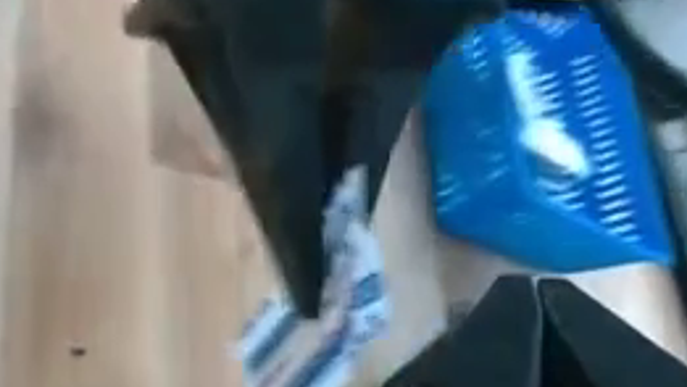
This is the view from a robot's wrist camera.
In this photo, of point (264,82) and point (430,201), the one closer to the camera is point (264,82).
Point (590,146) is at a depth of 16.8 inches.
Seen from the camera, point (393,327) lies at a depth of 12.6 inches.
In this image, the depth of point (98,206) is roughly 10.2 inches.
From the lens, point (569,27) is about 17.5 inches away.
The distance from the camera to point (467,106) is 14.3 inches.
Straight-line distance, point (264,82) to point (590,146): 11.6 inches.
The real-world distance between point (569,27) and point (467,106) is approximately 4.6 inches.
